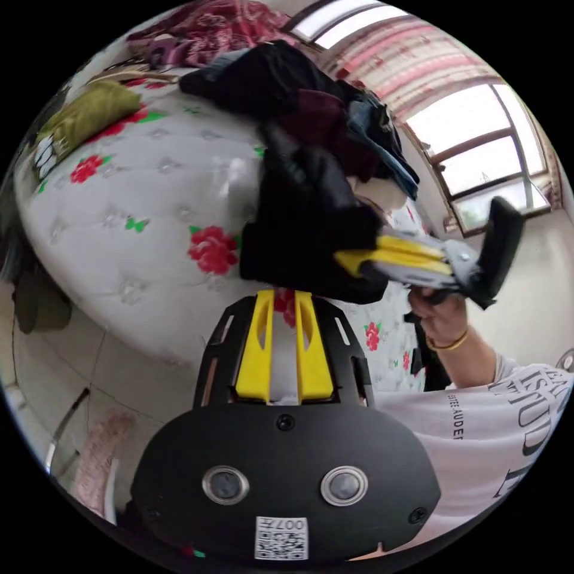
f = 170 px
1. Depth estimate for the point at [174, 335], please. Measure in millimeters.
Looks like 199 mm.
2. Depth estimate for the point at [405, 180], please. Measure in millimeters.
Looks like 450 mm.
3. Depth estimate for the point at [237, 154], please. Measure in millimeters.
Looks like 308 mm.
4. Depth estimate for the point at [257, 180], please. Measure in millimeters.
Looks like 322 mm.
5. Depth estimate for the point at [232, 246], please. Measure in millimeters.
Looks like 273 mm.
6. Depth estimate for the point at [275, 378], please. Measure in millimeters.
Looks like 266 mm.
